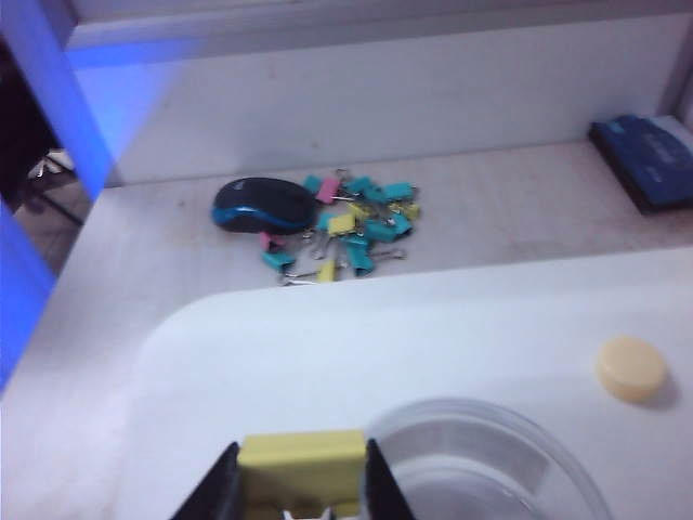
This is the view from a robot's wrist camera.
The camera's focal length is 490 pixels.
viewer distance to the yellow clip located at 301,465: 9.6 cm
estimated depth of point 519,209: 45.9 cm
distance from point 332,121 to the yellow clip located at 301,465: 43.8 cm
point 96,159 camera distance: 51.1 cm
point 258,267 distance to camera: 43.4 cm
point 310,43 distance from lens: 44.2 cm
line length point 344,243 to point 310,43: 18.1 cm
